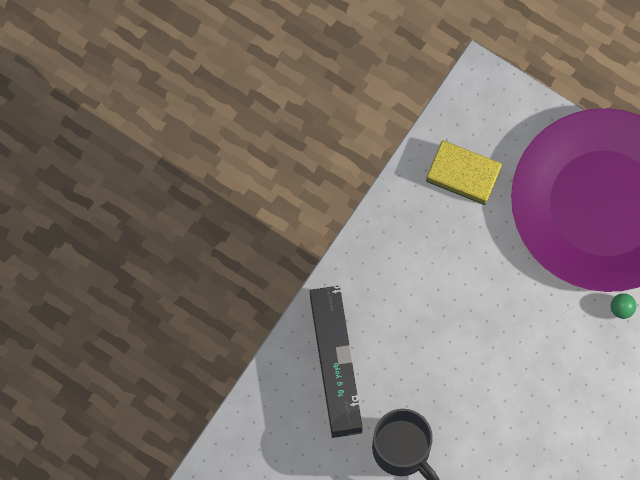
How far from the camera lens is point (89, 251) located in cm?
399.1

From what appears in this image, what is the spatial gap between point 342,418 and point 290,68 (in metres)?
1.027

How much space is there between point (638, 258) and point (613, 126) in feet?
0.629

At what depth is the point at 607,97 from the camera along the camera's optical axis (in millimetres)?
4059

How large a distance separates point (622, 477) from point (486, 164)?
1.546 feet

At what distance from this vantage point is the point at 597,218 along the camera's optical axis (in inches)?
130.43

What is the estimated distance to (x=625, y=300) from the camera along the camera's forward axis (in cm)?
325.2

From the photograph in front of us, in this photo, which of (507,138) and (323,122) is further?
(323,122)

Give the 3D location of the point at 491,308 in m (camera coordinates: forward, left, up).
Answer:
(3.285, -0.237, -0.095)

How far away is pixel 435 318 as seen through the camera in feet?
10.765

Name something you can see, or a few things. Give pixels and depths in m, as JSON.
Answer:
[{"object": "ball", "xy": [623, 306], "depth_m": 3.250}, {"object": "box", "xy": [336, 361], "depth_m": 3.218}]

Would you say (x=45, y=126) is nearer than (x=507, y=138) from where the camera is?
No

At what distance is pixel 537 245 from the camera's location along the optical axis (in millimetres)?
3288

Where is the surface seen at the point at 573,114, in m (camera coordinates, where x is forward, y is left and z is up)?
(3.330, -0.356, 0.176)

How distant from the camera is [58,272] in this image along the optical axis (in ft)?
13.064

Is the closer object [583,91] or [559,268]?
[559,268]

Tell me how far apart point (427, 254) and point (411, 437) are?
0.259 m

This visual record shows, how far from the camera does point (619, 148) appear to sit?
3336mm
